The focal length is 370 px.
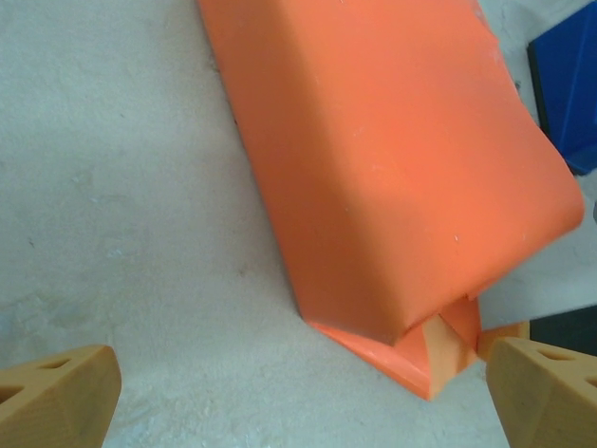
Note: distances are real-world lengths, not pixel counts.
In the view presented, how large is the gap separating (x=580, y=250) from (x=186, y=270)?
366 mm

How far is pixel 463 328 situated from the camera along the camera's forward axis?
23.4 centimetres

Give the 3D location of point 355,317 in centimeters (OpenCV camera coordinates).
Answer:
(2.3, 3.7, 14.8)

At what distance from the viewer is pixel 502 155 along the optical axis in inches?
7.03

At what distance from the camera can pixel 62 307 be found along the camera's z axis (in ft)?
0.464

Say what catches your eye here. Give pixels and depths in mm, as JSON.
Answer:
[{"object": "paper", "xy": [395, 168], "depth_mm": 143}, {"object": "blue dispenser", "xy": [575, 92], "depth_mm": 353}]

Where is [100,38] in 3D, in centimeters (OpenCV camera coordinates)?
(-9.6, -9.0, 17.6)

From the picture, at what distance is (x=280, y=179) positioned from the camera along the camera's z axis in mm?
172

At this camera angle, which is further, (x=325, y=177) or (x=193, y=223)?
(x=193, y=223)

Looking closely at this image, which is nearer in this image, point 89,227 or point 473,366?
point 89,227

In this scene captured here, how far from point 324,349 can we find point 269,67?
139 mm

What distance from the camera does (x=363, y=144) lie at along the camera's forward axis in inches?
5.54

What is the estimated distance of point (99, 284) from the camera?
150 millimetres

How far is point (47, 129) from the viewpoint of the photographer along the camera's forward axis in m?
0.155

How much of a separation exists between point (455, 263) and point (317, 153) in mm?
69

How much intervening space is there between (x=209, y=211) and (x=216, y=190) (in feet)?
0.039

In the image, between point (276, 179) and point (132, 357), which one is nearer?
point (132, 357)

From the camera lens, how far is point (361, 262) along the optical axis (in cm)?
13.8
